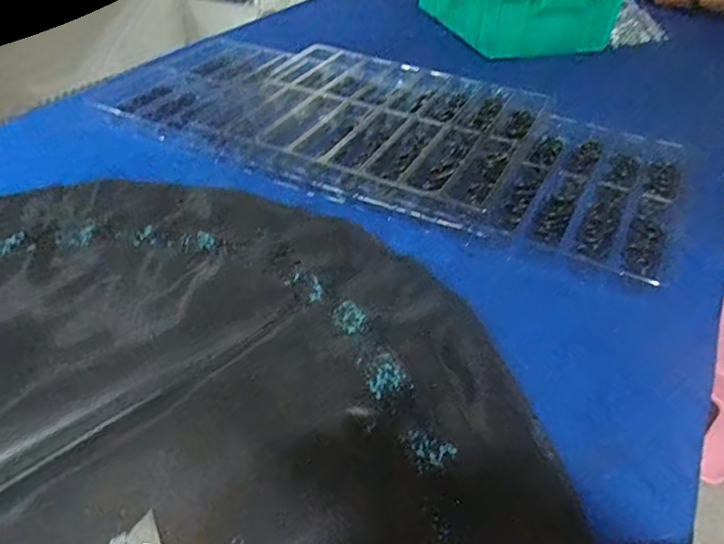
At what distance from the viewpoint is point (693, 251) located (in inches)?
23.50

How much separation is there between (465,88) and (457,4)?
482 mm

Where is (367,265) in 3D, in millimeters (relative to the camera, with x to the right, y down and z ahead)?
(6, -8, 585)

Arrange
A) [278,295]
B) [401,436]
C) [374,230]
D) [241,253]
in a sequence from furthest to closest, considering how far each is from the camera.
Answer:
[374,230], [241,253], [278,295], [401,436]

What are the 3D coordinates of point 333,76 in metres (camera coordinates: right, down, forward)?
(-0.050, -0.339, 0.924)

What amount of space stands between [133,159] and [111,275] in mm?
329

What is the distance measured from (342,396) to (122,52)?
2.07 metres

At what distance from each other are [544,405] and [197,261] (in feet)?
1.29

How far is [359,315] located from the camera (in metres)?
0.52

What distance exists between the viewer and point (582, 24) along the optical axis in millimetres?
1075

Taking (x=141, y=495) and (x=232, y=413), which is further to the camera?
(x=232, y=413)

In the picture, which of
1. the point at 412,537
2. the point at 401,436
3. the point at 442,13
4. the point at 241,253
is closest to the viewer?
the point at 412,537

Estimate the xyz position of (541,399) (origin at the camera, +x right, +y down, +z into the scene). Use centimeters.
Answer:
(16.1, 11.4, 47.8)

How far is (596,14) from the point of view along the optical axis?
42.15 inches

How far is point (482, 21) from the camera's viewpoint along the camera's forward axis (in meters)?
1.11

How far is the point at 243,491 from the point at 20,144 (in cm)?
80.5

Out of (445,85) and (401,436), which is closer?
(401,436)

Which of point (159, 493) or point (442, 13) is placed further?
point (442, 13)

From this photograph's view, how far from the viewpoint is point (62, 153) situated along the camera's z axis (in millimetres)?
899

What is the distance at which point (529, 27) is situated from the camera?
1069 millimetres

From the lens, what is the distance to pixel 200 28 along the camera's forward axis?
2.14 m

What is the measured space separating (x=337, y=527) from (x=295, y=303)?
217 mm

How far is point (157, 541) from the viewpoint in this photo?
1.215 ft
